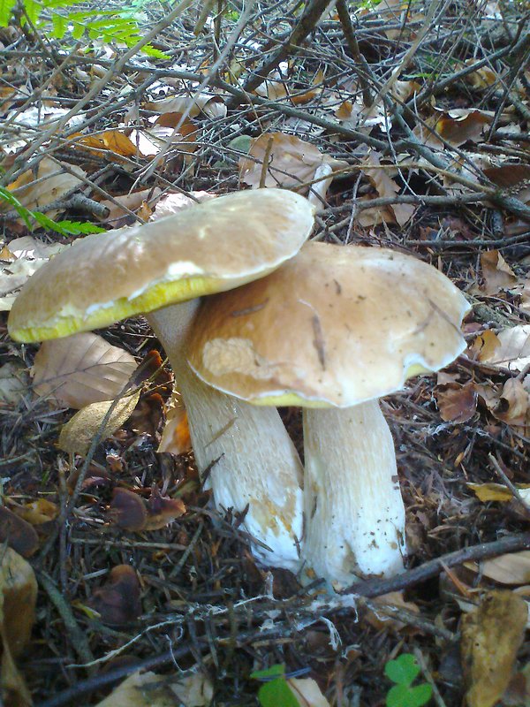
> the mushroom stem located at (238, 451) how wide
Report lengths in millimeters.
50 millimeters
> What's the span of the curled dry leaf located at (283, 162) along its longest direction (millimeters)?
84 millimeters
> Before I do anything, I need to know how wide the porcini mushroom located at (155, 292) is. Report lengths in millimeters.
156 millimeters
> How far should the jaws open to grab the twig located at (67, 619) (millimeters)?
5 millimeters
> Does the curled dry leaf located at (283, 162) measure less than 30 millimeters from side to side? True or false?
false
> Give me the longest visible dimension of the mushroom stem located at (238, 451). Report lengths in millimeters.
153 millimeters
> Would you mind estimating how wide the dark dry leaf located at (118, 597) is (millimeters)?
22 millimeters
